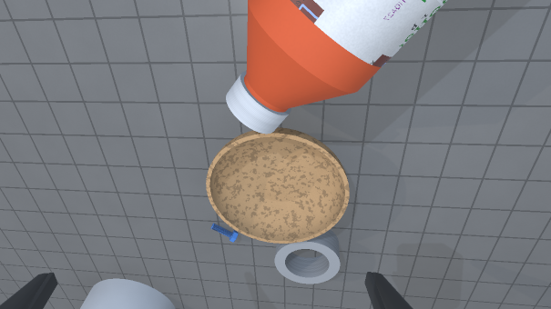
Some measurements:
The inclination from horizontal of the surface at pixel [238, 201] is 43 deg.
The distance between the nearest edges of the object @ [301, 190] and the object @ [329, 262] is 7 millimeters.
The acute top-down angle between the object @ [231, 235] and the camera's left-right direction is 31 deg.
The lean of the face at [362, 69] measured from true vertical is 52 deg.
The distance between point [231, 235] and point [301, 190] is 70 millimeters.
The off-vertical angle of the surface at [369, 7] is 83 deg.
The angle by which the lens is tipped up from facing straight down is 35 deg.
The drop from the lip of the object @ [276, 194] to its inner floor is 21 millimeters.
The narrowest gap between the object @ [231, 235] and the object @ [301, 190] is 30 millimeters.
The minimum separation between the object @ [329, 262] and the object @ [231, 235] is 30 millimeters.
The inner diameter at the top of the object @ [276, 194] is 82 millimeters.
